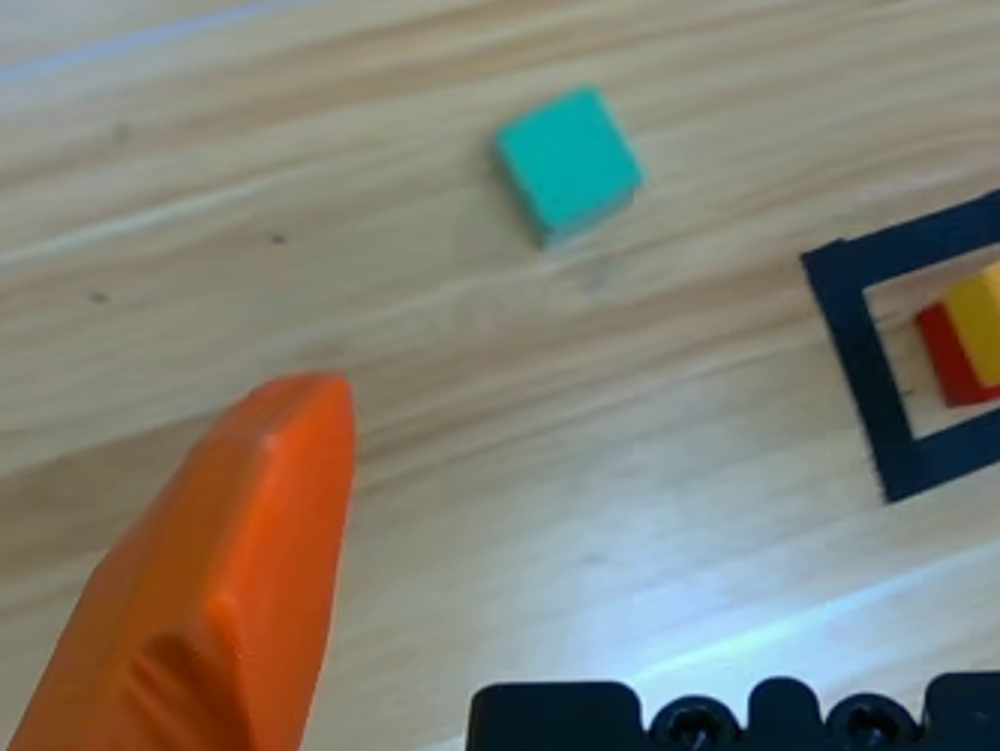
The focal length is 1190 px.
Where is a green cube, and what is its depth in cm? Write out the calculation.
Position in the image: (569, 160)
Edges: (543, 110), (599, 220)
Span in the image = sqrt((599 - 543)**2 + (220 - 110)**2) = 123 px
Actual span ~ 4.3 cm
Depth = focal length * actual span / span in the image = 1190 * 4.3 / 123 = 41.6 cm
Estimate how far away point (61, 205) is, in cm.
43.0
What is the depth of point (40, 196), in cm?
43.0
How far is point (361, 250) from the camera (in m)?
0.442
